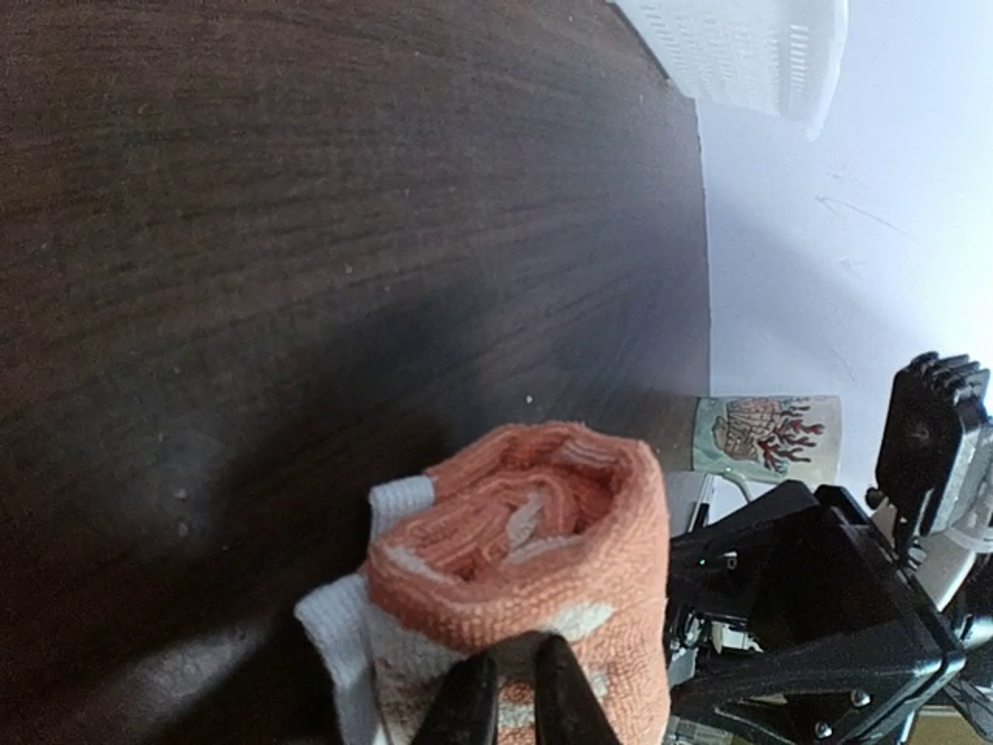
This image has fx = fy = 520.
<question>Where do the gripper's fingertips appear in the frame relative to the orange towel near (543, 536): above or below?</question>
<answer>below</answer>
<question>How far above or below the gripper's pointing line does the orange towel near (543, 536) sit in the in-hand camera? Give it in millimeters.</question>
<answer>27 mm up</answer>
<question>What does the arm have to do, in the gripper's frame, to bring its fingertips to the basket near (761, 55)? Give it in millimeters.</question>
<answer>125 mm right, 155 mm up and 197 mm forward</answer>
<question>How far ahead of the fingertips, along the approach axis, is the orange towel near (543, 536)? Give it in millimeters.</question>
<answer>7 mm</answer>
